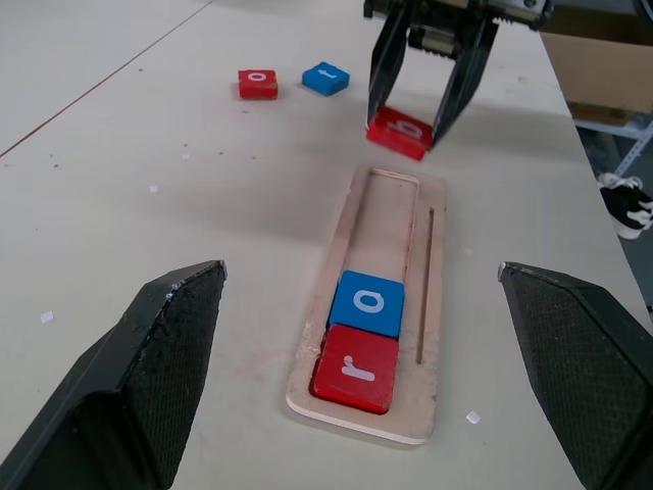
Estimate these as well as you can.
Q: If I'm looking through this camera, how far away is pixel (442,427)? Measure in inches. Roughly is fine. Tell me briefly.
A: 6 inches.
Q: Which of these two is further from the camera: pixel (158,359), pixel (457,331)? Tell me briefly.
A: Pixel (457,331) is farther.
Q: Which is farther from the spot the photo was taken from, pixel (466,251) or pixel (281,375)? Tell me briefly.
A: Pixel (466,251), I'd say.
